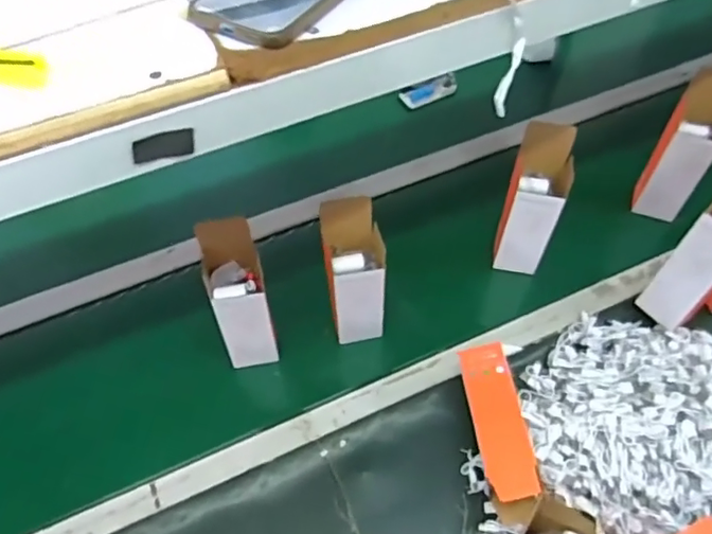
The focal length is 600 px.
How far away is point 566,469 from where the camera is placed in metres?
0.728

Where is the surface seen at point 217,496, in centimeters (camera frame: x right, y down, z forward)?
(-17.0, 28.2, 74.0)

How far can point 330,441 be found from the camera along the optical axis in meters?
0.781

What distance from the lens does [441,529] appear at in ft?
2.371

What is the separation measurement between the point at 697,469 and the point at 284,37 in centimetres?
66.8

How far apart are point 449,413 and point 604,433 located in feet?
0.618

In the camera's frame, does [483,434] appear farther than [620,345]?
No

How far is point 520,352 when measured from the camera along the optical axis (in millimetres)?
859

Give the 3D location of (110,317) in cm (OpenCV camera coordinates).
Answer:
(-37.3, 7.6, 91.6)

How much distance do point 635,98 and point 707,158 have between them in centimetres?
29.6

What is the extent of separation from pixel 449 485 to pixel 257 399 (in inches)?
11.65

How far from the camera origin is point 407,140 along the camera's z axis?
1.182 metres

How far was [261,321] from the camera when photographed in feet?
2.438

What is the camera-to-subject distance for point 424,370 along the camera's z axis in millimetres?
824

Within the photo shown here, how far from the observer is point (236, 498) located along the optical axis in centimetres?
73.2

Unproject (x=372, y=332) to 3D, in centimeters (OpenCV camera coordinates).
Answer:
(2.3, 9.1, 84.4)

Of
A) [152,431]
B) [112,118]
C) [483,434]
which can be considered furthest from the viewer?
[152,431]

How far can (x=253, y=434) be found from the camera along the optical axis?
0.810m

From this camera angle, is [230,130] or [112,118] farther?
[230,130]

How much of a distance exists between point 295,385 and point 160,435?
0.704ft

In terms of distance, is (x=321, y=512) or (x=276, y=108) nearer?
(x=276, y=108)

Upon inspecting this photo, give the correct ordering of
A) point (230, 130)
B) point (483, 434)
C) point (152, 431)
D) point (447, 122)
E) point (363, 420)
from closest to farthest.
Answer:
point (230, 130), point (483, 434), point (363, 420), point (152, 431), point (447, 122)

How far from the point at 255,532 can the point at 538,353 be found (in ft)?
1.444
